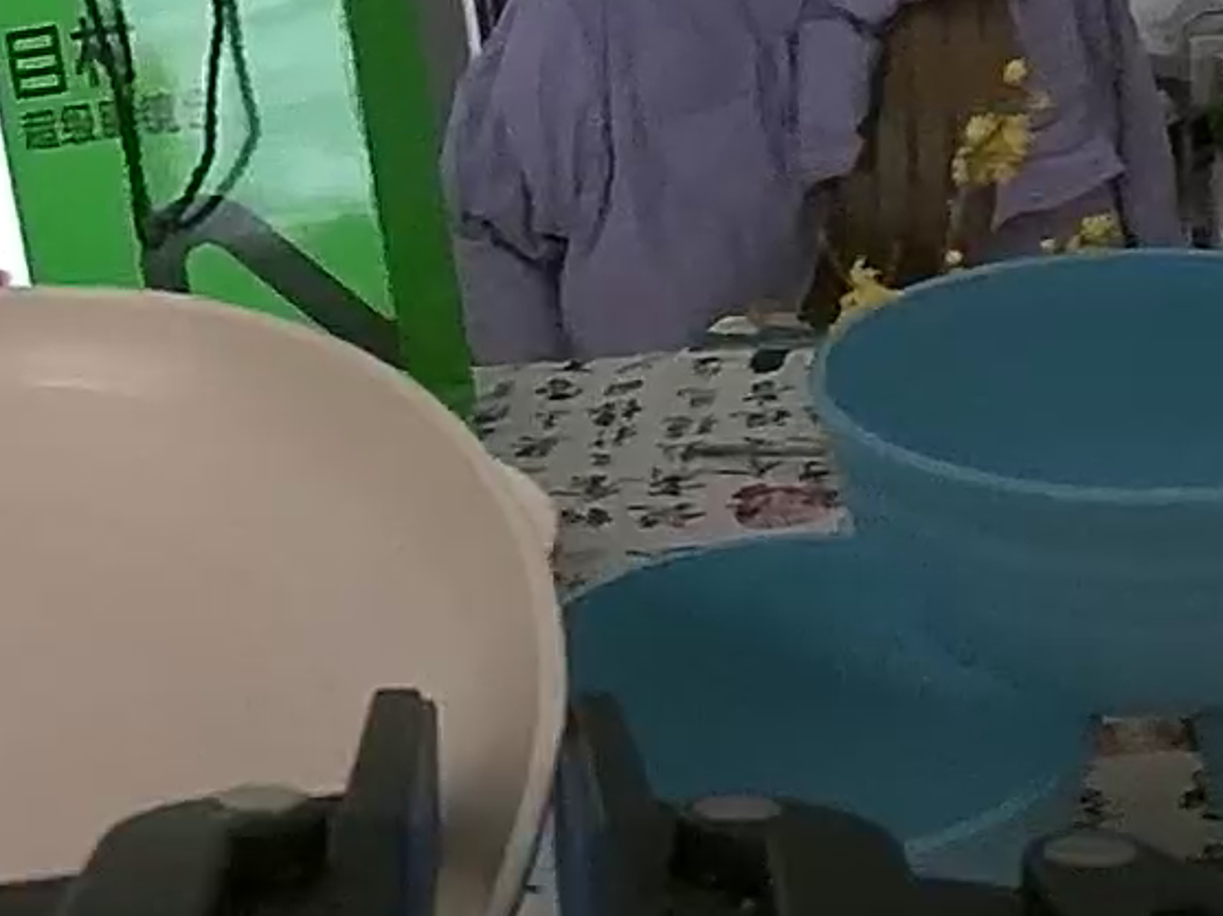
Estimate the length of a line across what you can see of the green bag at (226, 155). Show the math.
Real size ≈ 20.0 cm
Edge pixels: (16, 193), (433, 118)
Apparent size = √((433 − 16)² + (193 − 118)²) = 424 px
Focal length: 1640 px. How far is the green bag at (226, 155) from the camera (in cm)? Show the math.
Depth = focal length × real size ÷ apparent size = 1640 × 20.0 ÷ 424 = 77.4 cm
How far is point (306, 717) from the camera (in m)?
0.185
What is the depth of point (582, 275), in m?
1.407
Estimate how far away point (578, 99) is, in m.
1.387
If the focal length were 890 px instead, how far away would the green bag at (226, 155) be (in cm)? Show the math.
Depth = focal length × real size ÷ apparent size = 890 × 20.0 ÷ 424 = 42.0 cm
